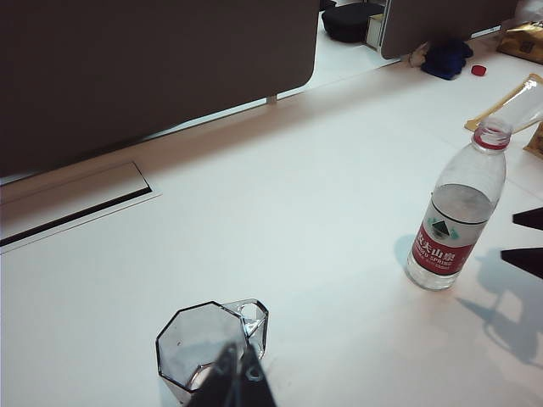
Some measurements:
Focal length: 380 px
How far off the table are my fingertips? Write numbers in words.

thirty-three centimetres

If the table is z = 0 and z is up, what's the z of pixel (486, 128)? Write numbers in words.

twenty-two centimetres

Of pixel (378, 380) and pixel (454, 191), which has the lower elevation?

pixel (378, 380)

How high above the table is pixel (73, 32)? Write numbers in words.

twenty-two centimetres

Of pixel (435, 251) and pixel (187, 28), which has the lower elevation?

pixel (435, 251)

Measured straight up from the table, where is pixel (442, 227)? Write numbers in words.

eleven centimetres

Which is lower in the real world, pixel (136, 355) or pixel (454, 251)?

pixel (136, 355)

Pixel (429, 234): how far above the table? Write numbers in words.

nine centimetres

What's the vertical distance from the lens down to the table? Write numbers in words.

forty-two centimetres

